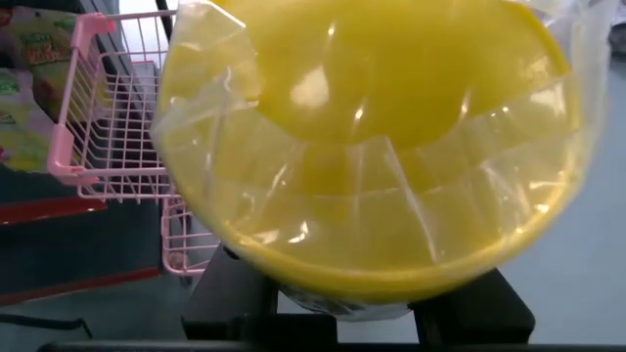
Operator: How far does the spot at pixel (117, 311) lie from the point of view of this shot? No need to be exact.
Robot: 96cm
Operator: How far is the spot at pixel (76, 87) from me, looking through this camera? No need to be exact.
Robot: 50cm
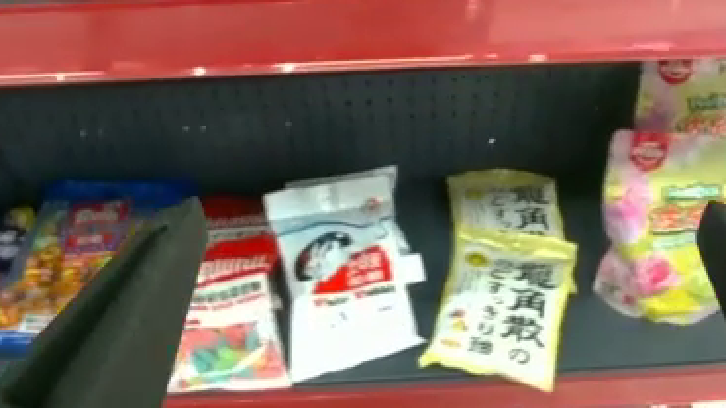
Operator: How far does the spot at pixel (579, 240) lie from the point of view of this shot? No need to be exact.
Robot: 75cm
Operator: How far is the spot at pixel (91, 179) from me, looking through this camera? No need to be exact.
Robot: 83cm
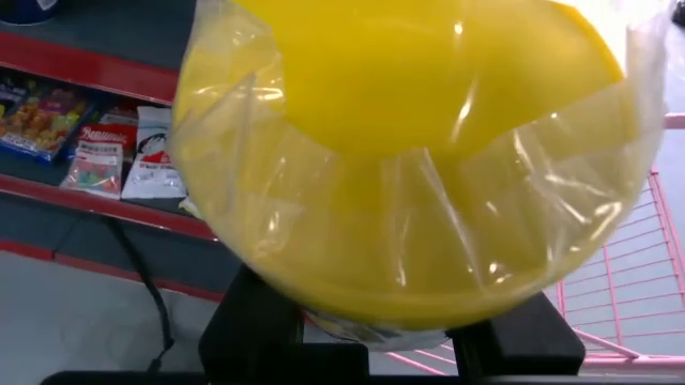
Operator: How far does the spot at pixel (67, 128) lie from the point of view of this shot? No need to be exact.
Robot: 80cm
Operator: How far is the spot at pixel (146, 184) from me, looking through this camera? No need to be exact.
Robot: 76cm
